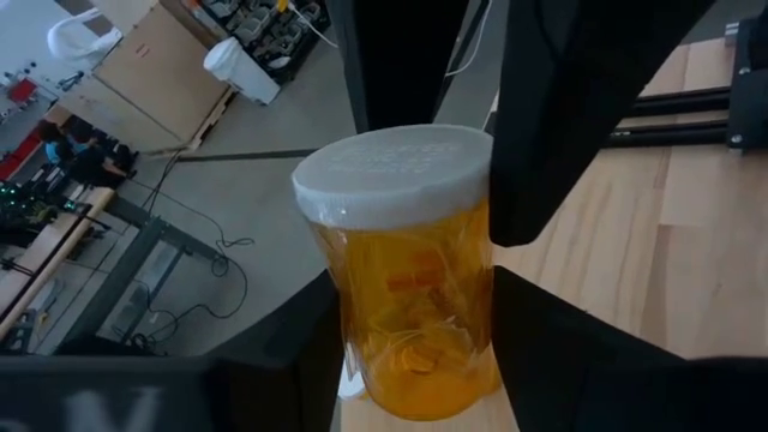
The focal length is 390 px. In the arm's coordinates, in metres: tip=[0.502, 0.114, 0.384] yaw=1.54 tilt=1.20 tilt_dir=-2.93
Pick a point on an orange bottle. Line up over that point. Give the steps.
Orange bottle: pixel (408, 282)
Where the gripper would land: (422, 287)
Error right in the picture ≈ 0.011 m (measured parallel to the ground, though from here the point appears left of the landing spot)
Error up in the picture ≈ -0.019 m
Picture right, in the arm's axes = (cos(yaw), sin(yaw)) = (cos(1.54), sin(1.54)) = (0.031, 1.000)
Picture up, in the arm's axes = (-sin(yaw), cos(yaw)) = (-1.000, 0.031)
Move = error right × picture right + error up × picture up = 0.011 × (0.031, 1.000) + (-0.019) × (-1.000, 0.031) = (0.019, 0.010) m
Goal = tip + move = (0.502, 0.114) + (0.019, 0.010) = (0.521, 0.124) m
Distance to move = √(0.019² + 0.010²) = 0.021 m
Already lined up (within 0.02 m)? 0.021 ≥ 0.02, so no
